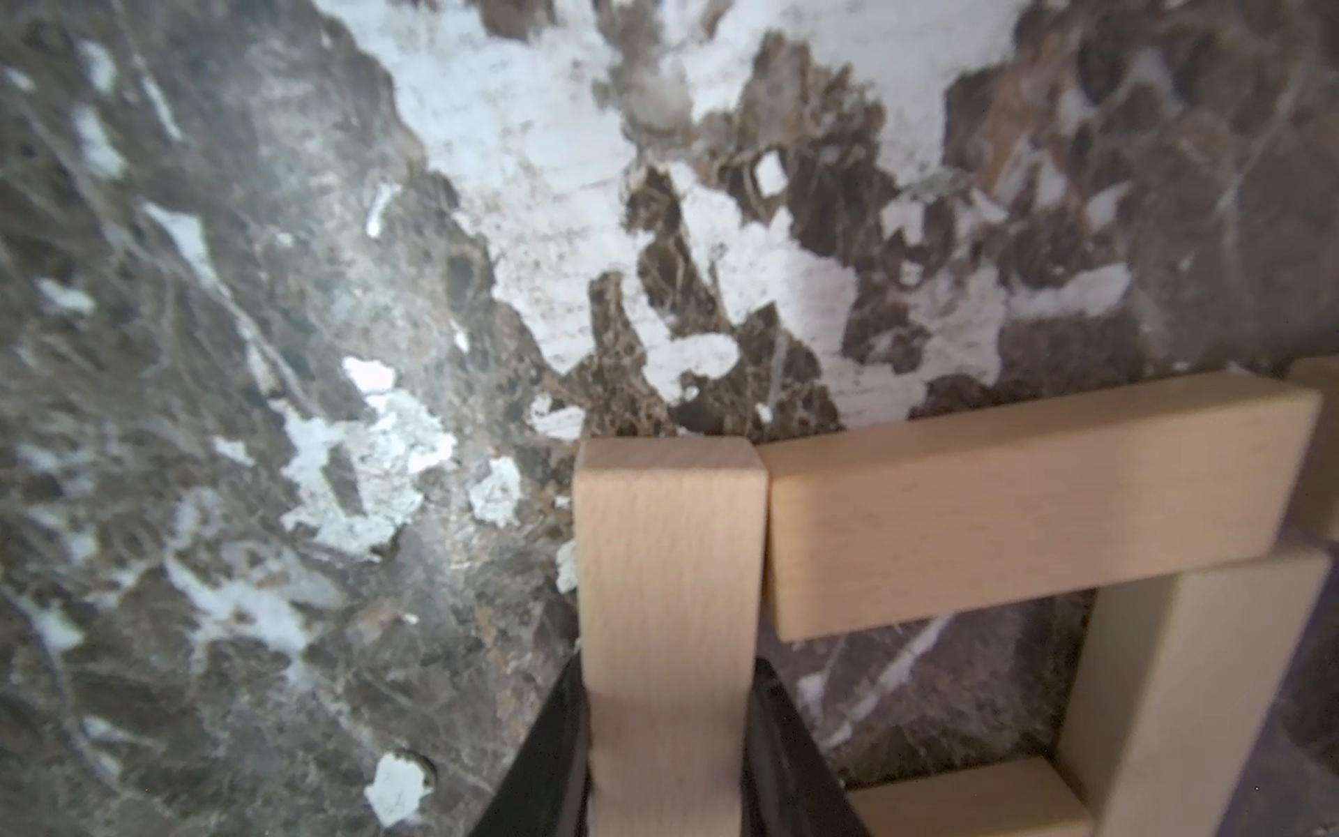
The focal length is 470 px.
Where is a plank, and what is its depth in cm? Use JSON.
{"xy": [1025, 501], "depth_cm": 7.5}
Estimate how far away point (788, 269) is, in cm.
7.5
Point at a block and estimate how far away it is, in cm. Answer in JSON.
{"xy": [1192, 637], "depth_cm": 9.0}
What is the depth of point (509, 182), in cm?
6.8
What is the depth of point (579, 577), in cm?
7.1
